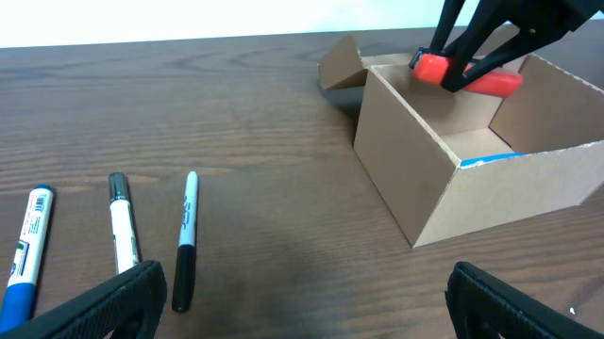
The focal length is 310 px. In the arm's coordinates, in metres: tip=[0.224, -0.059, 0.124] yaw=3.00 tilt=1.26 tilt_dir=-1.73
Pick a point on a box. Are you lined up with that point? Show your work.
Box: pixel (428, 128)
Spot straight below the gripper: below the image
Error right in the image ≈ 0.090 m
Error up in the image ≈ 0.132 m
Image right, in the arm's axes = (cos(yaw), sin(yaw)) = (cos(3.00), sin(3.00)) = (-0.990, 0.141)
Image up, in the arm's axes = (-sin(yaw), cos(yaw)) = (-0.141, -0.990)
Move = error right × image right + error up × image up = 0.090 × (-0.990, 0.141) + 0.132 × (-0.141, -0.990) = (-0.108, -0.118) m
New position = tip + move = (0.224, -0.059) + (-0.108, -0.118) = (0.116, -0.177) m
Distance to move = √((-0.108)² + (-0.118)²) = 0.160 m
Lined up (within 0.02 m)? 0.160 ≥ 0.02, so no
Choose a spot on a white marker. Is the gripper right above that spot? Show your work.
White marker: pixel (125, 239)
Spot straight below the gripper: below the image
Error right in the image ≈ -0.134 m
Error up in the image ≈ 0.088 m
Image right, in the arm's axes = (cos(yaw), sin(yaw)) = (cos(3.00), sin(3.00)) = (-0.990, 0.141)
Image up, in the arm's axes = (-sin(yaw), cos(yaw)) = (-0.141, -0.990)
Move = error right × image right + error up × image up = -0.134 × (-0.990, 0.141) + 0.088 × (-0.141, -0.990) = (0.120, -0.106) m
New position = tip + move = (0.224, -0.059) + (0.120, -0.106) = (0.344, -0.165) m
Distance to move = √(0.120² + (-0.106)²) = 0.160 m
Lined up (within 0.02 m)? 0.160 ≥ 0.02, so no
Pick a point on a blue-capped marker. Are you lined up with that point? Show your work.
Blue-capped marker: pixel (17, 304)
Spot straight below the gripper: below the image
Error right in the image ≈ -0.184 m
Error up in the image ≈ 0.037 m
Image right, in the arm's axes = (cos(yaw), sin(yaw)) = (cos(3.00), sin(3.00)) = (-0.990, 0.141)
Image up, in the arm's axes = (-sin(yaw), cos(yaw)) = (-0.141, -0.990)
Move = error right × image right + error up × image up = -0.184 × (-0.990, 0.141) + 0.037 × (-0.141, -0.990) = (0.177, -0.063) m
New position = tip + move = (0.224, -0.059) + (0.177, -0.063) = (0.401, -0.122) m
Distance to move = √(0.177² + (-0.063)²) = 0.188 m
Lined up (within 0.02 m)? 0.188 ≥ 0.02, so no
